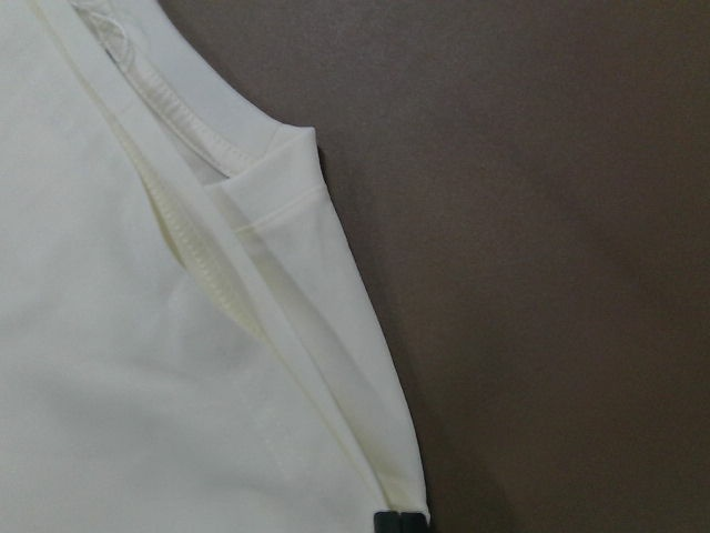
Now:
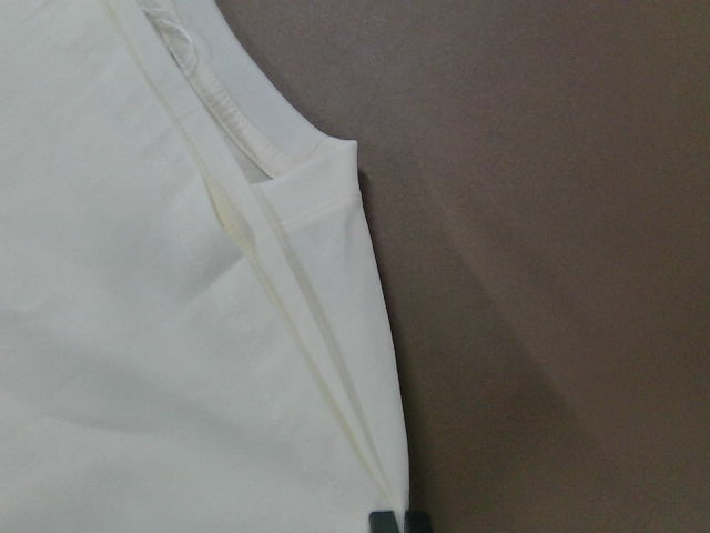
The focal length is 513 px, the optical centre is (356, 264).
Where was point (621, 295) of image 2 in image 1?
[653, 372]
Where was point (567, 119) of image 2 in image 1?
[590, 163]
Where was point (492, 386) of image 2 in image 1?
[501, 475]
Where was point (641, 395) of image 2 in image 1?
[675, 490]
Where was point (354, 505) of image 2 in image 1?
out of view
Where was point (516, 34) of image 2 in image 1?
[532, 64]
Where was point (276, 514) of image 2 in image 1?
out of view
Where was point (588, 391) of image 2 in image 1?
[613, 483]
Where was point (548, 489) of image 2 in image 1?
out of view
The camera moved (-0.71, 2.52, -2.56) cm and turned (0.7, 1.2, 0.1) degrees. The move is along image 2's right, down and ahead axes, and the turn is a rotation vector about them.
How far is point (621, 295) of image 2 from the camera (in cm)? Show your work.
Match in image 1: (653, 372)
Lens distortion: small
Corrected for the turn = (653, 372) rotated by (-0.7, -1.2, -0.1) degrees = (640, 377)
Parallax in y = 377 - 295 = 82 px
Pixels from centre = 377 - 264 = 113 px
Depth = (focal length * move down - pixels from centre * move ahead) / parallax = (513 * 2.52 - 113 * (-2.56)) / 82 = (1292.76 - (-289.28)) / 82 = 1582.04 / 82 = 19.3 cm
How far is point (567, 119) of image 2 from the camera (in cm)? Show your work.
Match in image 1: (590, 163)
Lens distortion: small
Corrected for the turn = (590, 163) rotated by (-0.7, -1.2, -0.1) degrees = (576, 170)
Parallax in y = 170 - 119 = 51 px
Pixels from centre = 170 - 264 = -94 px
Depth = (focal length * move down - pixels from centre * move ahead) / parallax = (513 * 2.52 - (-94) * (-2.56)) / 51 = (1292.76 - 240.64) / 51 = 1052.12 / 51 = 20.6 cm
